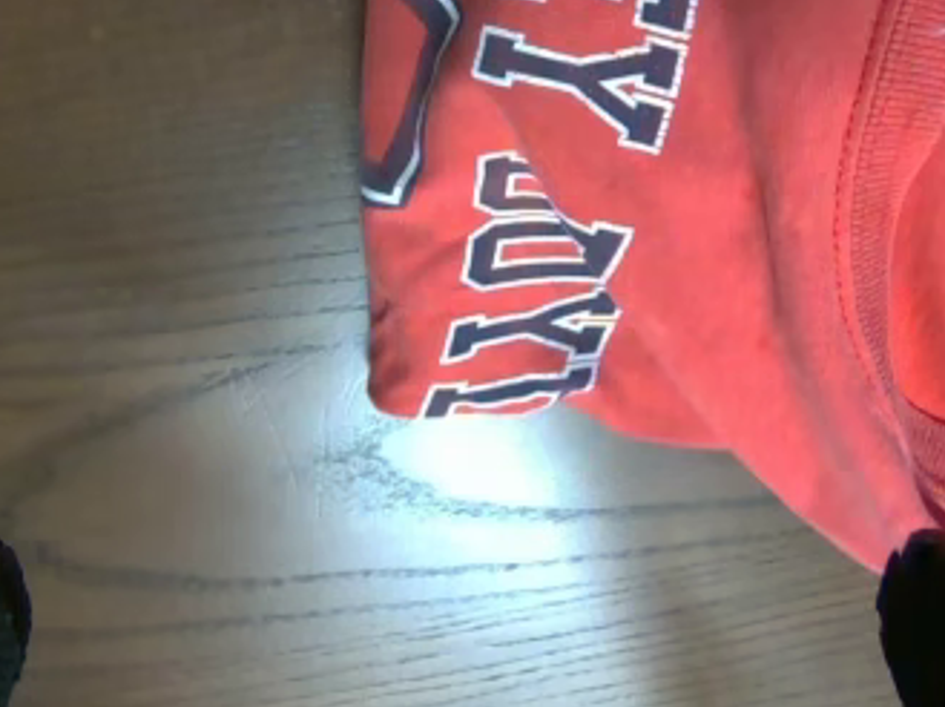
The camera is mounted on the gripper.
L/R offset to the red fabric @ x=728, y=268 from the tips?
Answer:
right by 58 mm
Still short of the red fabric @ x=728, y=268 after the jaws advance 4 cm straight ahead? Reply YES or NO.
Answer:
YES
